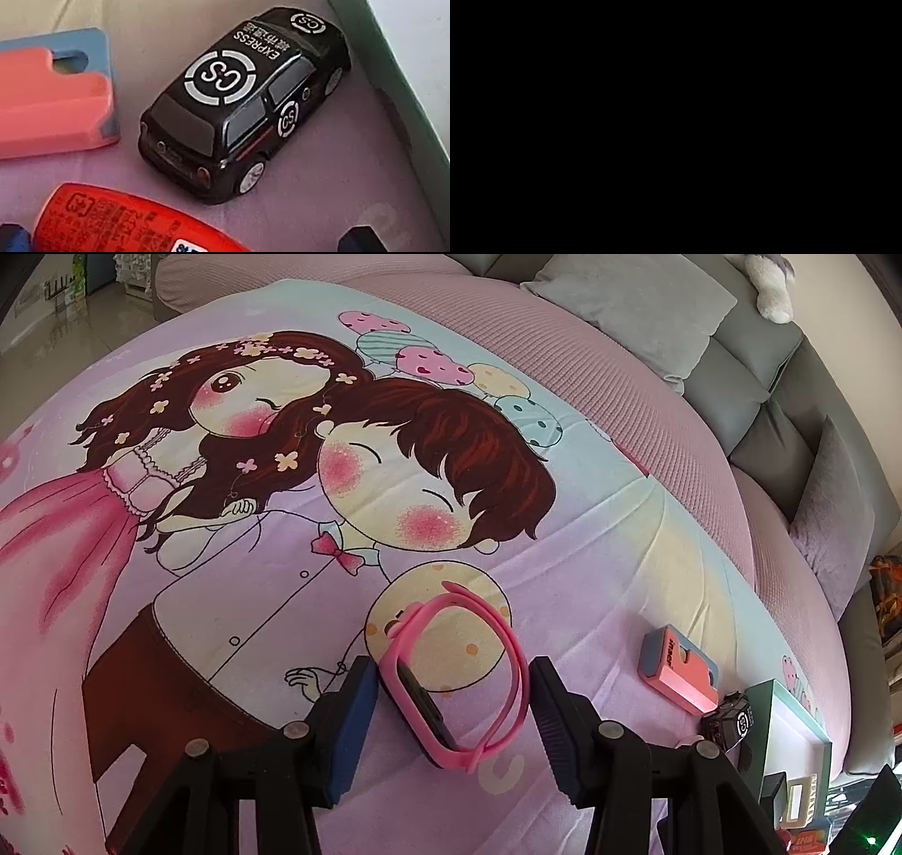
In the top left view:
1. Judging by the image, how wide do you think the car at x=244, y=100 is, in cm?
I'd estimate 3.5 cm.
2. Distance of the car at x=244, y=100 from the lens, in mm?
It's roughly 124 mm from the lens.
